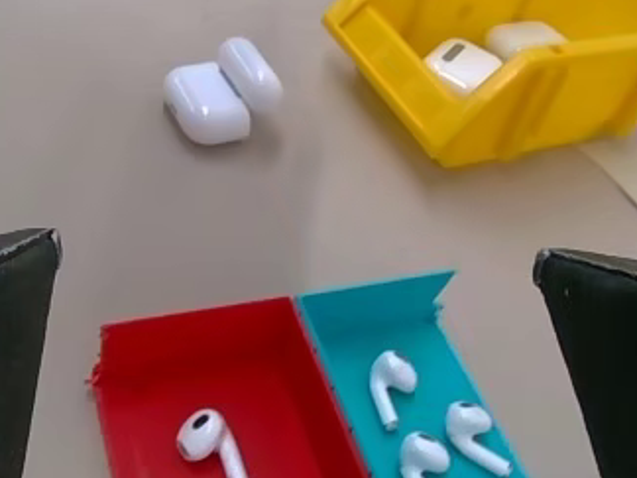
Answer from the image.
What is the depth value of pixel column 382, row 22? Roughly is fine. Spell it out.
forty-two centimetres

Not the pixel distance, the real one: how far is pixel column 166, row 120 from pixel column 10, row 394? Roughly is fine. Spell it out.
thirty-two centimetres

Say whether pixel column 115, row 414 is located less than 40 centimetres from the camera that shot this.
yes

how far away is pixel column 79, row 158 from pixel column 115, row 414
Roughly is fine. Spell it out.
thirteen centimetres

